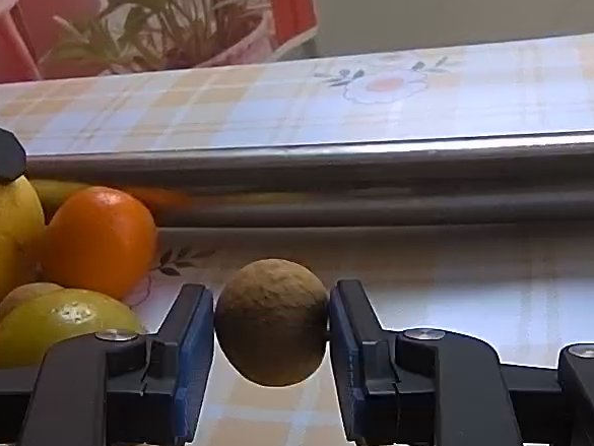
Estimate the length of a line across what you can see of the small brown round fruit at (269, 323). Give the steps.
True size ≈ 2.3 cm
Opposite edges: (268, 386), (272, 259)
Apparent size = √((272 - 268)² + (386 - 259)²) = 127 px
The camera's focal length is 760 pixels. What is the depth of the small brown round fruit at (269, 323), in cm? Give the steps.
Distance from the camera = focal length × true size / apparent size = 760 × 2.3 / 127 = 13.8 cm
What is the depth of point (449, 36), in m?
1.34
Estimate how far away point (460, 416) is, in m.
0.08
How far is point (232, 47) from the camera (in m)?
1.12
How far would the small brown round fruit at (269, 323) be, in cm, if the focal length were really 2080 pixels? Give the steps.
Distance from the camera = focal length × true size / apparent size = 2080 × 2.3 / 127 = 37.7 cm
